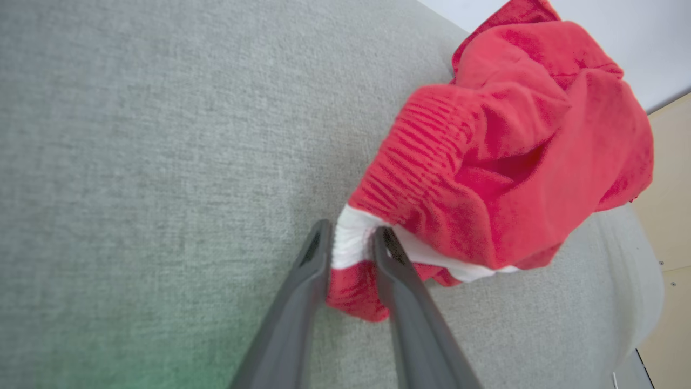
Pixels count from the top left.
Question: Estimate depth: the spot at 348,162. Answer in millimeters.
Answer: 123

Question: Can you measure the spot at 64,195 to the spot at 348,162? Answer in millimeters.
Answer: 96

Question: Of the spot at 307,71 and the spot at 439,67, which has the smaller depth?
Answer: spot at 307,71

